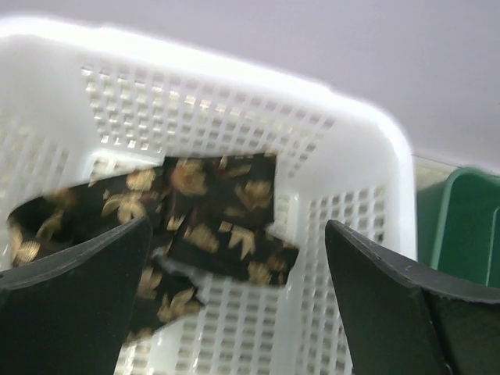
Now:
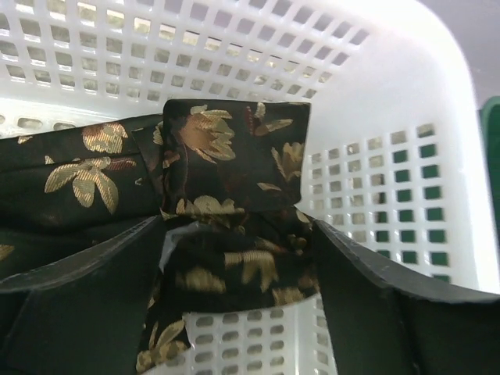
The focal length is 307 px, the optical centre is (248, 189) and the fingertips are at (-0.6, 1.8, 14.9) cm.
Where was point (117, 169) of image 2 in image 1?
[145, 201]
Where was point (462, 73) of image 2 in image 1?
[403, 152]
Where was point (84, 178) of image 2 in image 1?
[124, 207]
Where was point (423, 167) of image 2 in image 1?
[376, 218]
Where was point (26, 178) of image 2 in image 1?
[92, 208]
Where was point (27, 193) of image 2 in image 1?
[92, 217]
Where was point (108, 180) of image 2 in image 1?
[139, 208]
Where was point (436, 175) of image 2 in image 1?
[383, 224]
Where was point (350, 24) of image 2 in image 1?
[318, 116]
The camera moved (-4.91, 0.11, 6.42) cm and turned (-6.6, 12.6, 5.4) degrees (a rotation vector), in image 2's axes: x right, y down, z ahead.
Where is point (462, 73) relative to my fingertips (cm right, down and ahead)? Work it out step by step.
Match in image 1: (403, 152)
Lens distortion: small
With the camera's turn undone = (403, 152) rotated by (6.6, -12.6, -5.4) degrees = (323, 109)
Disparity in x = 323 - 462 = -139 px
Pixels from centre = 323 - 248 = 75 px
Depth = (focal length * move right - pixels from centre * move ahead) / disparity = (307 * (-4.91) - 75 * 6.42) / (-139) = (-1507.37 - 481.5) / (-139) = -1988.87 / (-139) = 14.3 cm
Right of the camera: about 10.1 cm
Down from the camera: about -5.5 cm
Offset = (right, down, depth) - fingertips = (10.1, -5.5, 14.3) - (-0.6, 1.8, 14.9) = (10.7, -7.3, -0.6) cm
Between the fingers? no
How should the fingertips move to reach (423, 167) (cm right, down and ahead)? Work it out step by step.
Match in image 1: (376, 218)
Lens distortion: small
With the camera's turn undone = (376, 218) rotated by (6.6, -12.6, -5.4) degrees = (303, 173)
Disparity in x = 303 - 423 = -120 px
Pixels from centre = 303 - 248 = 55 px
Depth = (focal length * move right - pixels from centre * move ahead) / disparity = (307 * (-4.91) - 55 * 6.42) / (-120) = (-1507.37 - 353.1) / (-120) = -1860.47 / (-120) = 15.5 cm
Right of the camera = (x - centre x) * depth / focal length = (423 - 248) * 15.5 / 307 = 8.8 cm
Down from the camera = (y - centre y) * depth / focal length = (167 - 189) * 15.5 / 307 = -1.1 cm
Offset = (right, down, depth) - fingertips = (8.8, -1.1, 15.5) - (-0.6, 1.8, 14.9) = (9.4, -2.9, 0.6) cm
Between the fingers? no
